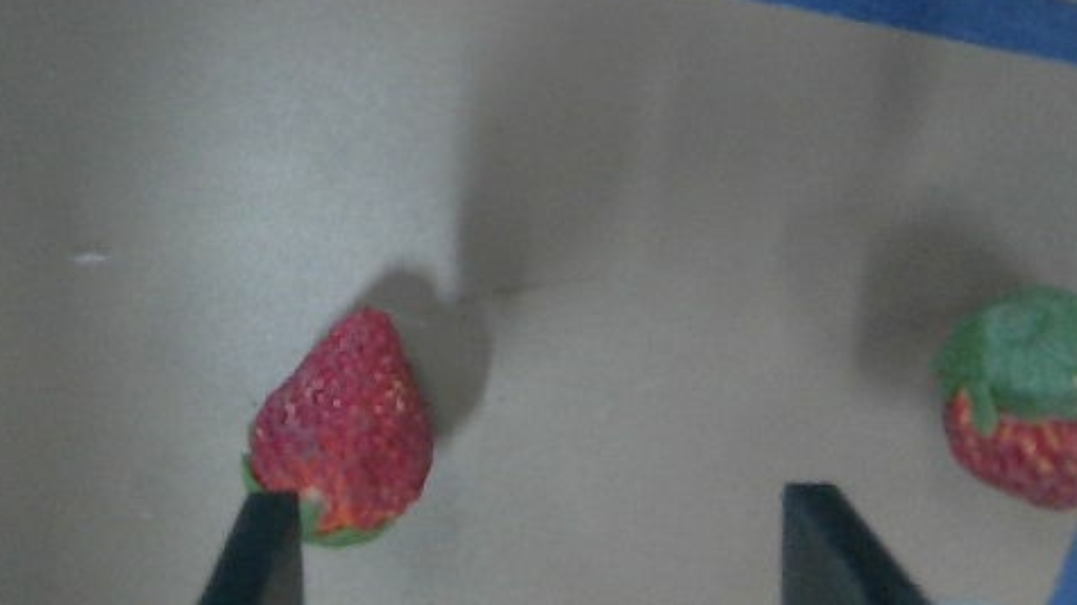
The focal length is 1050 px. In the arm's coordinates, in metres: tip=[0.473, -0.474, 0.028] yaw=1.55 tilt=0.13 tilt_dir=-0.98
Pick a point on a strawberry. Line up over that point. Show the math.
Strawberry: pixel (343, 436)
Going straight down, the gripper lands at: (546, 444)
Gap right in the picture ≈ -0.032 m
Gap up in the picture ≈ 0.011 m
Picture right, in the arm's axes = (cos(yaw), sin(yaw)) = (cos(1.55), sin(1.55)) = (0.021, 1.000)
Picture up, in the arm's axes = (-sin(yaw), cos(yaw)) = (-1.000, 0.021)
Move = gap right × picture right + gap up × picture up = -0.032 × (0.021, 1.000) + 0.011 × (-1.000, 0.021) = (-0.012, -0.032) m
Target = tip + move = (0.473, -0.474) + (-0.012, -0.032) = (0.461, -0.506) m
Distance to move = √((-0.012)² + (-0.032)²) = 0.034 m
Already lined up (within 0.02 m)? 0.034 ≥ 0.02, so no
